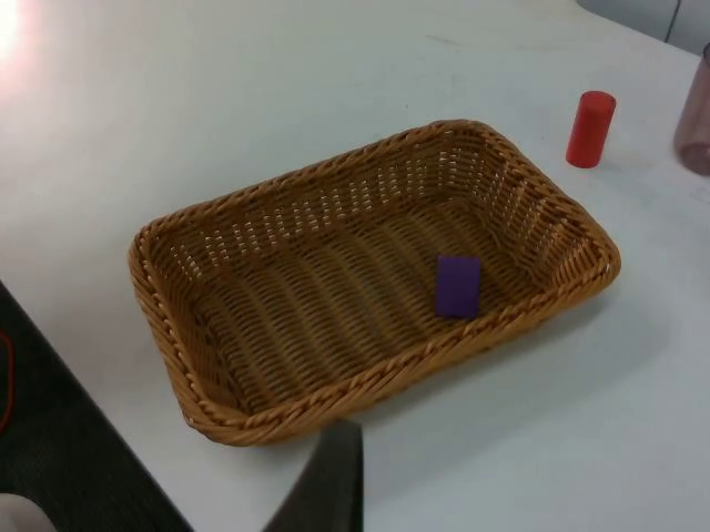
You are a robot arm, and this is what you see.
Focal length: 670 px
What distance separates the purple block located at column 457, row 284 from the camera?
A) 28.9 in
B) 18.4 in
B
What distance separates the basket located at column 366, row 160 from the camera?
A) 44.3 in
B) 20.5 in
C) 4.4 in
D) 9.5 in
B
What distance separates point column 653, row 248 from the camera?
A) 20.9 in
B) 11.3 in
A
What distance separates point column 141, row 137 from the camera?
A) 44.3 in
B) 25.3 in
B
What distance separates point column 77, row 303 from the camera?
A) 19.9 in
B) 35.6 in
A
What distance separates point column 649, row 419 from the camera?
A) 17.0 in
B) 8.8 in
A
